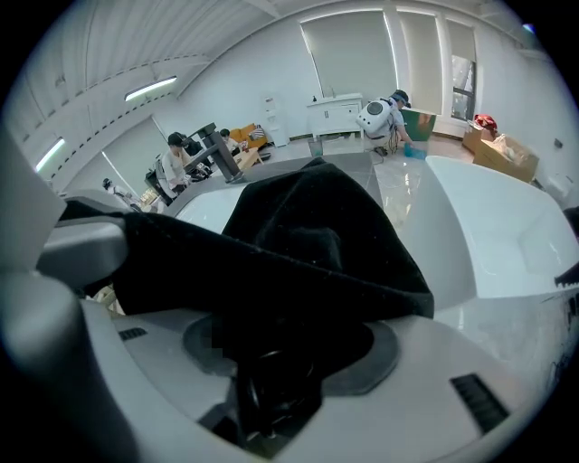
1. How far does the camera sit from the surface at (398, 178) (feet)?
4.1 feet.
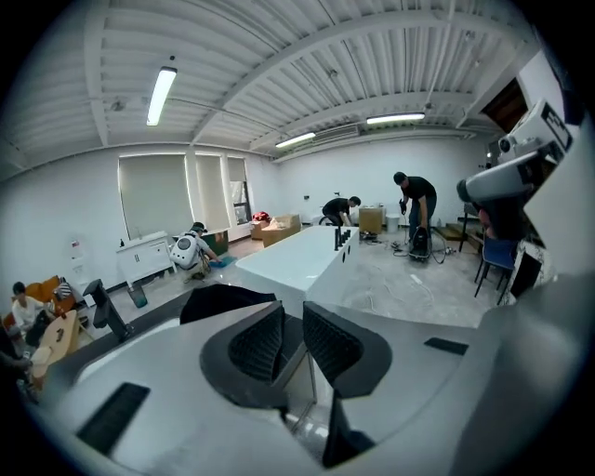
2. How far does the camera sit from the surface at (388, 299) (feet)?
4.0 feet.
